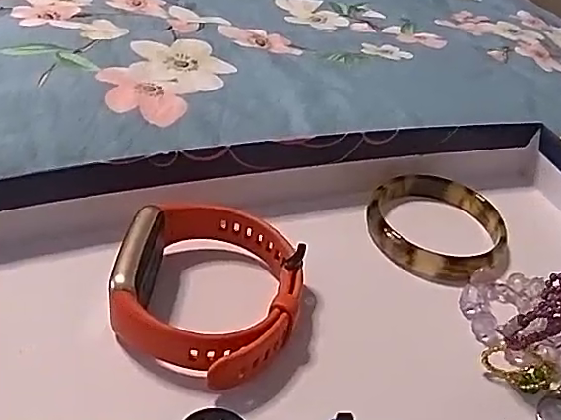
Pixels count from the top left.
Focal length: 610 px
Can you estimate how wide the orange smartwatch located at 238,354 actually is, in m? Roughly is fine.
Somewhere near 0.06 m.
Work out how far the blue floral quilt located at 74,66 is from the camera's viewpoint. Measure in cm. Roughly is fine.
Roughly 45 cm from the viewpoint.
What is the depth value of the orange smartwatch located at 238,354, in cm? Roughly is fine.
18 cm from the camera.
